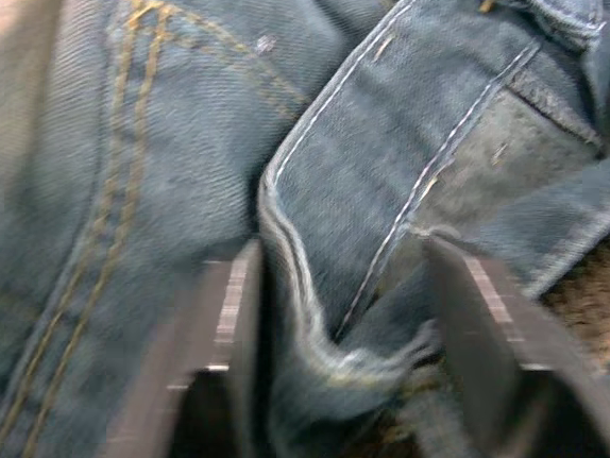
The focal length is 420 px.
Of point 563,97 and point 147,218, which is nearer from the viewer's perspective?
point 147,218

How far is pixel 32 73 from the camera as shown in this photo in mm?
93

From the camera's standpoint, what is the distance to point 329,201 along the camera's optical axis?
112 mm

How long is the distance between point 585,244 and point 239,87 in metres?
0.09

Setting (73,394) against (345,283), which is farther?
(345,283)

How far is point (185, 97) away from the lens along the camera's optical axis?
0.10 metres

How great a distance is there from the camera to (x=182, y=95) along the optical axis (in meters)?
0.10

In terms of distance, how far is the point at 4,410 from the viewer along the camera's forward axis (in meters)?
0.08

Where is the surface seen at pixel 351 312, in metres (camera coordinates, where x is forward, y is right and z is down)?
(0.109, 0.012, 0.021)

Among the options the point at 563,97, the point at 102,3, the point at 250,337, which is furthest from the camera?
the point at 563,97

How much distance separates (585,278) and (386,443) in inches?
2.13

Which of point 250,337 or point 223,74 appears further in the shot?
point 223,74

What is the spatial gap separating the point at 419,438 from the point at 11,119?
10.5 cm

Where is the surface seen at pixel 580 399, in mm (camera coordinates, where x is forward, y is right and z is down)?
(56, 37, 23)

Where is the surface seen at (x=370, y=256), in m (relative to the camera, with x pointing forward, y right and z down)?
(0.113, 0.017, 0.007)

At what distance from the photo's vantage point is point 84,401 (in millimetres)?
82

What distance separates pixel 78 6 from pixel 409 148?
9.3 cm

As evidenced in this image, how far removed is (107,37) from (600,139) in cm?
16.3

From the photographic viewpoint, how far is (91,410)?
0.270ft

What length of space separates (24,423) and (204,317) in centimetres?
4.4

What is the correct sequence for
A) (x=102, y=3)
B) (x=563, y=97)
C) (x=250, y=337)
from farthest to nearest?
(x=563, y=97), (x=102, y=3), (x=250, y=337)

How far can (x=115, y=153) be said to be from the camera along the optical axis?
0.09 m

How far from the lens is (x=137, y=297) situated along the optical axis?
3.54 inches
